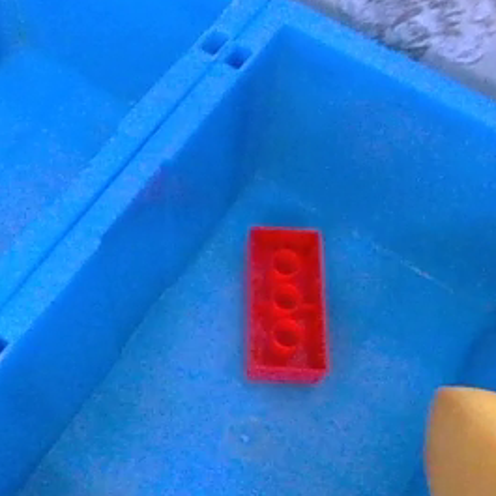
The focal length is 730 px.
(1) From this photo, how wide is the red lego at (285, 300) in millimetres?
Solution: 32 millimeters
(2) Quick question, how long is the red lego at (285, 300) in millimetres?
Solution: 66 millimeters
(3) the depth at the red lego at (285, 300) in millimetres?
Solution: 315 millimeters
